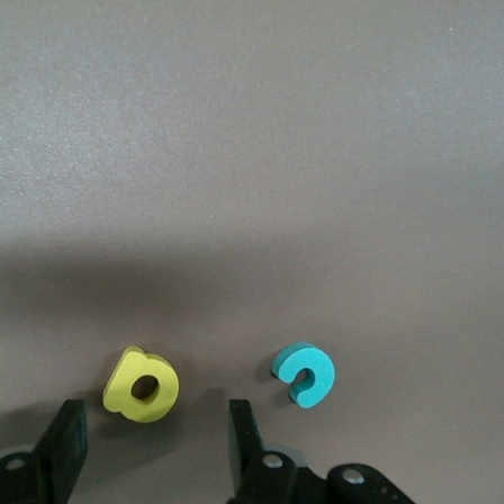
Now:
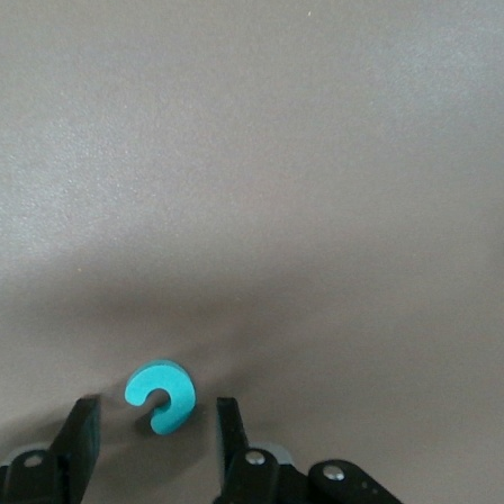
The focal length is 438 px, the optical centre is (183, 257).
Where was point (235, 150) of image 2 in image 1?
[364, 137]
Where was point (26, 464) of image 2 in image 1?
on the gripper
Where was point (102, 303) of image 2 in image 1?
[224, 251]
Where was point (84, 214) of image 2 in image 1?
[226, 165]
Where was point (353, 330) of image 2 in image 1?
[422, 318]
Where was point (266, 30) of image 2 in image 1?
[413, 35]
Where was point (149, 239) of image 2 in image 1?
[276, 201]
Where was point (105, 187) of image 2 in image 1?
[249, 144]
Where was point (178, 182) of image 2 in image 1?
[311, 155]
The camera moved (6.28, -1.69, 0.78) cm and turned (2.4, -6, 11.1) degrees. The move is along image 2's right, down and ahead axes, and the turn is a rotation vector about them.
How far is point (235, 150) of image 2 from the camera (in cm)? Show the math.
Same point in image 1: (364, 137)
Lens distortion: small
Without the rotation = (364, 137) rotated by (-2.4, 6, -11.1) degrees = (391, 113)
Disparity in x = 391 - 235 = 156 px
Pixels from centre = 391 - 183 = 208 px
Depth = (focal length * move right - pixels from centre * move ahead) / disparity = (438 * 6.28 - 208 * 0.78) / 156 = (2750.64 - 162.24) / 156 = 2588.4 / 156 = 16.6 cm
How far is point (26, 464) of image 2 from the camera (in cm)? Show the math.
Same point in image 1: it moves with the camera, so can't triangulate
Estimated depth ≈ 11.3 cm
